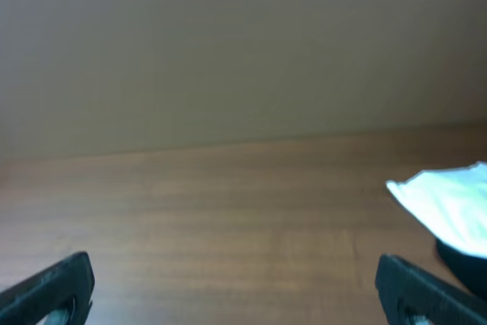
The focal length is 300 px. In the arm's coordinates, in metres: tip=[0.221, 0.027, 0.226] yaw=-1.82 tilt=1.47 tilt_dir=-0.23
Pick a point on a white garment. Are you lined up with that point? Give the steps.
White garment: at (472, 211)
Going straight down, the gripper lands: below the image
Gap right in the image ≈ 0.276 m
Gap up in the image ≈ 0.238 m
Image right, in the arm's axes = (cos(yaw), sin(yaw)) = (cos(-1.82), sin(-1.82)) = (-0.247, -0.969)
Image up, in the arm's axes = (-sin(yaw), cos(yaw)) = (0.969, -0.247)
Move = gap right * image right + gap up * image up = 0.276 * (-0.247, -0.969) + 0.238 * (0.969, -0.247) = (0.162, -0.326) m
Goal = tip + move = (0.221, 0.027) + (0.162, -0.326) = (0.383, -0.299) m
Length of the move = sqrt(0.162^2 + (-0.326)^2) = 0.364 m
Lined up (within 0.02 m)? 0.364 >= 0.02, so no
